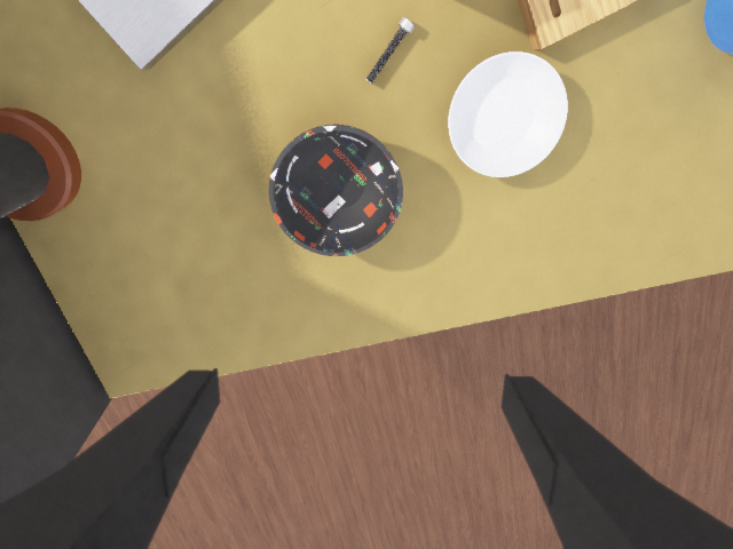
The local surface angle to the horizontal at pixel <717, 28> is 83 deg.
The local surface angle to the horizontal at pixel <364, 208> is 38 deg.
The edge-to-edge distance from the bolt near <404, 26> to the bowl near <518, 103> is 5 cm.
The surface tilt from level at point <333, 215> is 34 deg.
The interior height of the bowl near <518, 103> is 2 cm.
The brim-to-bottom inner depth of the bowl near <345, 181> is 4 cm.
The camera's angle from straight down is 25 deg.
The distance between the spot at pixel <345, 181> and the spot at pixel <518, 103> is 16 cm.
